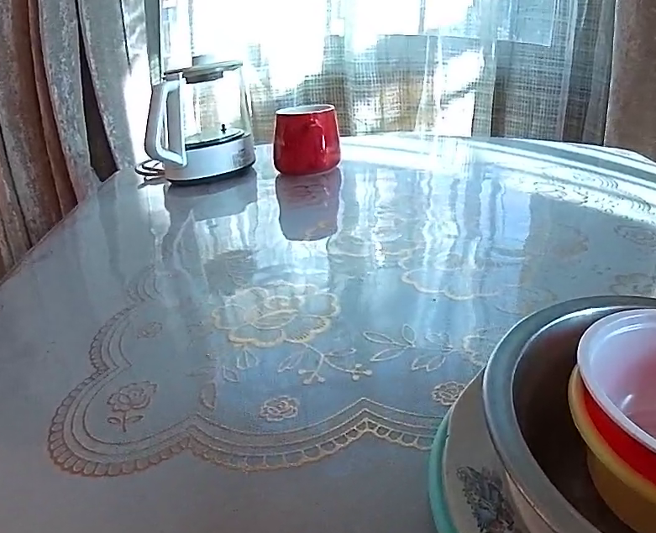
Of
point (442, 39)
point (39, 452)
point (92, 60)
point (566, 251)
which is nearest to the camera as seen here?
point (39, 452)

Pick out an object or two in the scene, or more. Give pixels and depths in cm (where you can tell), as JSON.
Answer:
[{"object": "red mug", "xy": [305, 139], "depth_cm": 65.8}, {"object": "painted plate", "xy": [501, 530], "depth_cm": 14.6}, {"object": "worktop", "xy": [307, 420], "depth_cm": 25.9}, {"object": "glass kettle", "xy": [202, 118]}]

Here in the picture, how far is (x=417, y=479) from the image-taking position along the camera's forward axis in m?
0.215

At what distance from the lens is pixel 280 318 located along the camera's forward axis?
356 mm

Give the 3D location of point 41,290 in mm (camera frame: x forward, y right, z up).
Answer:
(468, -292, -2)

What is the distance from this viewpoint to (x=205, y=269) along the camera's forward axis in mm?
447

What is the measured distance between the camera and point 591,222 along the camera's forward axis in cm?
50.7

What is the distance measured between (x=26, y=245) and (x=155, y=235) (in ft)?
2.988

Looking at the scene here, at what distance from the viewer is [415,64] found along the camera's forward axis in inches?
43.42

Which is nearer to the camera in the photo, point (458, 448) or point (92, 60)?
point (458, 448)

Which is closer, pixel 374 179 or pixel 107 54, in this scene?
pixel 374 179

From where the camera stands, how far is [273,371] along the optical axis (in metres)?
0.302

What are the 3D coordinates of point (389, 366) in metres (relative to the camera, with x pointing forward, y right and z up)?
(0.295, 0.036, -0.058)

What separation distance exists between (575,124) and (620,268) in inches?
33.73

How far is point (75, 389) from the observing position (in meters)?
0.310

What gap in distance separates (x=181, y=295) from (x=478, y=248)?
0.254 m

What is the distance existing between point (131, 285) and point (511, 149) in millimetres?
632

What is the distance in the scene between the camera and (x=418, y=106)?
1.135 metres
